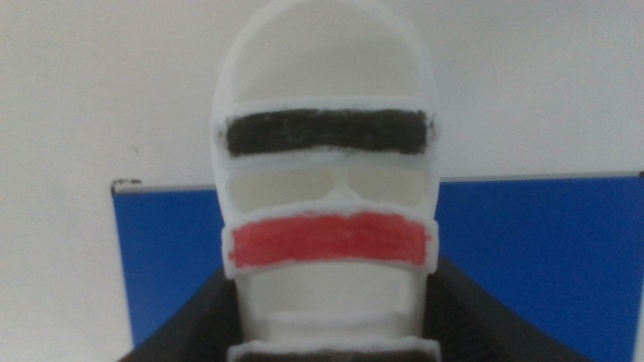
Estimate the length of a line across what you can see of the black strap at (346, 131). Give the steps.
Physical size ≈ 3.7 cm
Edge pixels: (225, 134), (427, 130)
Apparent size = √((427 - 225)² + (134 - 130)²) = 202 px
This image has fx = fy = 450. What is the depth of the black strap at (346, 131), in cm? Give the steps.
Depth = focal length × physical size / apparent size = 450 × 3.7 / 202 = 8.2 cm
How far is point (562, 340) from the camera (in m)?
0.169
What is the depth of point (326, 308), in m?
0.082
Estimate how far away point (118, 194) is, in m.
0.166
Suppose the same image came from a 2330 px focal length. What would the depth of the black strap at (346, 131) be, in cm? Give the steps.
Depth = focal length × physical size / apparent size = 2330 × 3.7 / 202 = 42.7 cm
